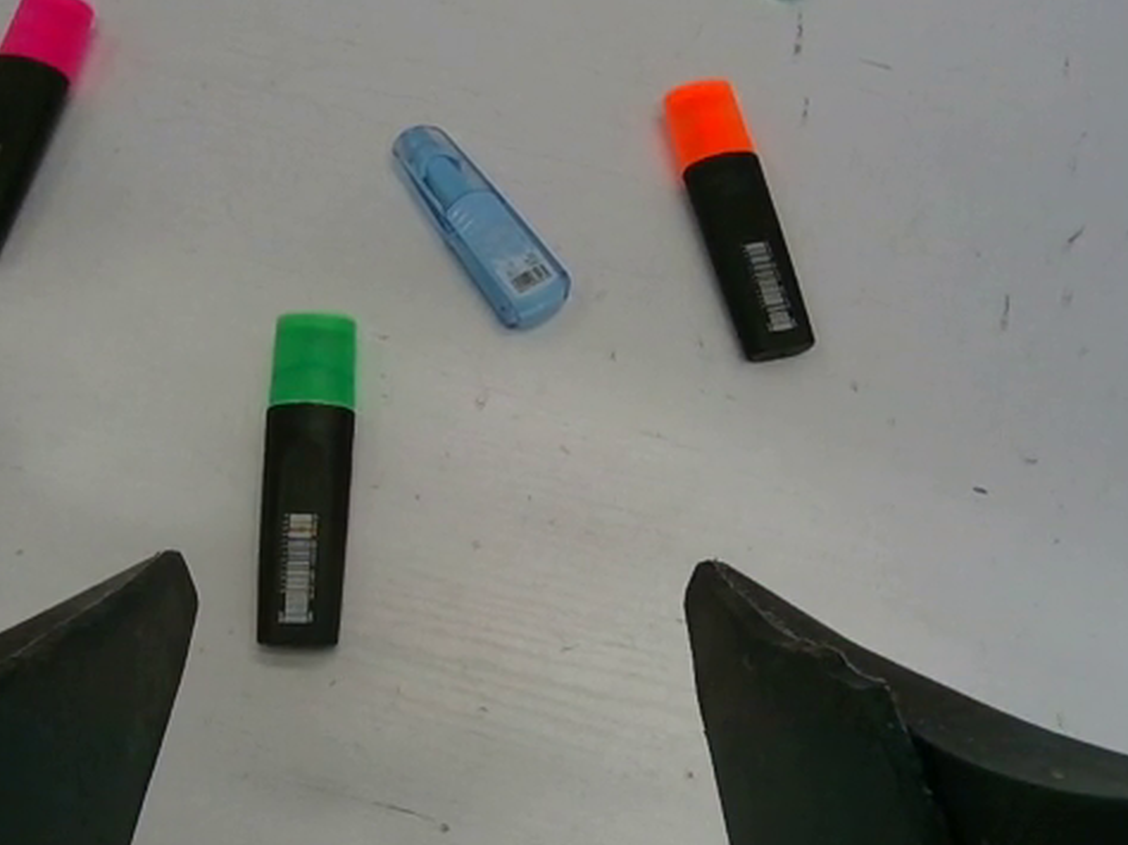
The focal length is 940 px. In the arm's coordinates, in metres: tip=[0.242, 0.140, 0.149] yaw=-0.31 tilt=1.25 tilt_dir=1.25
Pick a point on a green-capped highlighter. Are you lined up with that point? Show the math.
Green-capped highlighter: pixel (310, 420)
Where the gripper would land if it went straight down: (449, 699)
Error right in the picture ≈ -0.043 m
Error up in the picture ≈ 0.081 m
Picture right, in the arm's axes = (cos(yaw), sin(yaw)) = (cos(-0.31), sin(-0.31)) = (0.952, -0.305)
Picture up, in the arm's axes = (-sin(yaw), cos(yaw)) = (0.305, 0.952)
Move = error right × picture right + error up × picture up = -0.043 × (0.952, -0.305) + 0.081 × (0.305, 0.952) = (-0.016, 0.090) m
New position = tip + move = (0.242, 0.140) + (-0.016, 0.090) = (0.226, 0.230) m
Length of the move = √((-0.016)² + 0.090²) = 0.091 m
Lined up (within 0.02 m)? 0.091 ≥ 0.02, so no
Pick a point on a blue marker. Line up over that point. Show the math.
Blue marker: pixel (519, 277)
Where the gripper would land if it went straight down: (449, 699)
Error right in the picture ≈ 0.022 m
Error up in the picture ≈ 0.134 m
Picture right, in the arm's axes = (cos(yaw), sin(yaw)) = (cos(-0.31), sin(-0.31)) = (0.952, -0.305)
Picture up, in the arm's axes = (-sin(yaw), cos(yaw)) = (0.305, 0.952)
Move = error right × picture right + error up × picture up = 0.022 × (0.952, -0.305) + 0.134 × (0.305, 0.952) = (0.062, 0.121) m
New position = tip + move = (0.242, 0.140) + (0.062, 0.121) = (0.304, 0.261) m
Length of the move = √(0.062² + 0.121²) = 0.136 m
Lined up already (within 0.02 m)? 0.136 ≥ 0.02, so no
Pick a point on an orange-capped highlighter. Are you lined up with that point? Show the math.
Orange-capped highlighter: pixel (717, 158)
Where the gripper would land if it went straight down: (449, 699)
Error right in the picture ≈ 0.091 m
Error up in the picture ≈ 0.181 m
Picture right, in the arm's axes = (cos(yaw), sin(yaw)) = (cos(-0.31), sin(-0.31)) = (0.952, -0.305)
Picture up, in the arm's axes = (-sin(yaw), cos(yaw)) = (0.305, 0.952)
Move = error right × picture right + error up × picture up = 0.091 × (0.952, -0.305) + 0.181 × (0.305, 0.952) = (0.142, 0.145) m
New position = tip + move = (0.242, 0.140) + (0.142, 0.145) = (0.384, 0.285) m
Length of the move = √(0.142² + 0.145²) = 0.203 m
Lined up (within 0.02 m)? 0.203 ≥ 0.02, so no
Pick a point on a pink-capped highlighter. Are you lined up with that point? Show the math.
Pink-capped highlighter: pixel (39, 60)
Where the gripper would land if it went straight down: (449, 699)
Error right in the picture ≈ -0.147 m
Error up in the picture ≈ 0.216 m
Picture right, in the arm's axes = (cos(yaw), sin(yaw)) = (cos(-0.31), sin(-0.31)) = (0.952, -0.305)
Picture up, in the arm's axes = (-sin(yaw), cos(yaw)) = (0.305, 0.952)
Move = error right × picture right + error up × picture up = -0.147 × (0.952, -0.305) + 0.216 × (0.305, 0.952) = (-0.074, 0.250) m
New position = tip + move = (0.242, 0.140) + (-0.074, 0.250) = (0.168, 0.390) m
Length of the move = √((-0.074)² + 0.250²) = 0.261 m
Lined up (within 0.02 m)? 0.261 ≥ 0.02, so no
